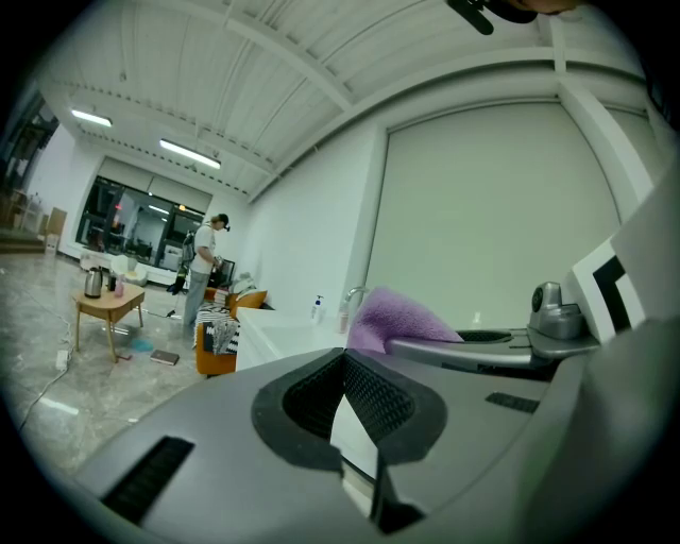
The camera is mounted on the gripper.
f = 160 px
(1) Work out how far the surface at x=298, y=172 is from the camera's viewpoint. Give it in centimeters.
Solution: 208.1 cm from the camera.
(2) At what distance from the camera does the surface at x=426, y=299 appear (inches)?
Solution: It's roughly 31.2 in from the lens.
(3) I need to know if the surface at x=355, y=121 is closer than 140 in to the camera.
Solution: Yes.
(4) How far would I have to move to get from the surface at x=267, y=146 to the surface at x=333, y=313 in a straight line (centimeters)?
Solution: 273.4 cm
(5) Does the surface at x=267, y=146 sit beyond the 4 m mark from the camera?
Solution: No.
